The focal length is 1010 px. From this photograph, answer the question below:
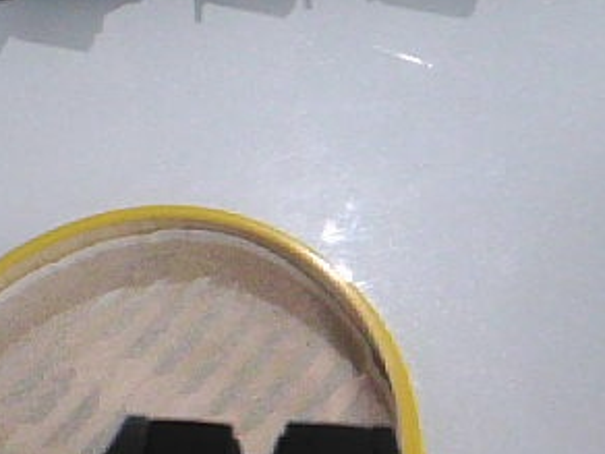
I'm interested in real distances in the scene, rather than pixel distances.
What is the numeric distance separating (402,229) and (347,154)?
5.2cm

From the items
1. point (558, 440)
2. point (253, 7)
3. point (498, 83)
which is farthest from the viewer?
point (253, 7)

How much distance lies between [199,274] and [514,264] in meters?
0.144

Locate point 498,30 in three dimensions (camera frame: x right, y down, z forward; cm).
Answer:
(10.1, -10.2, 53.8)

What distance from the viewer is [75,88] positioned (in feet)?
1.832

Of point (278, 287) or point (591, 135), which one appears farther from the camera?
point (591, 135)

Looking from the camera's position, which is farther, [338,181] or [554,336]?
[338,181]

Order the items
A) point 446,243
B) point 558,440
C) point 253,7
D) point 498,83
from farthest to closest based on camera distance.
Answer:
point 253,7 > point 498,83 > point 446,243 > point 558,440

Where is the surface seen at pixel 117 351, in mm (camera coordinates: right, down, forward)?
(-83, 55, 448)

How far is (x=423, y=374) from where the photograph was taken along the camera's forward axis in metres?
0.452

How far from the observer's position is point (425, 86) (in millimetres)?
527

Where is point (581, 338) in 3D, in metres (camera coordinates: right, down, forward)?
(0.121, 0.049, 0.448)

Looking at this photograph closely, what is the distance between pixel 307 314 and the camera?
0.438 m

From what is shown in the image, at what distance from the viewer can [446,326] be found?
461mm

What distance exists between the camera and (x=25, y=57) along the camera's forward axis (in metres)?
0.574

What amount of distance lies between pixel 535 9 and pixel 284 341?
0.231 m

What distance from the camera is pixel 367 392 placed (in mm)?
422

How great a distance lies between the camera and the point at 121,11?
58.1 centimetres

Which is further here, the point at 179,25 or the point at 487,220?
the point at 179,25

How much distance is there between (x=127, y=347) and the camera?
0.448 m

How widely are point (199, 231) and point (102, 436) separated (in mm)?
98

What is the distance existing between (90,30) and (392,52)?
6.80 inches

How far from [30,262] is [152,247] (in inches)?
2.12
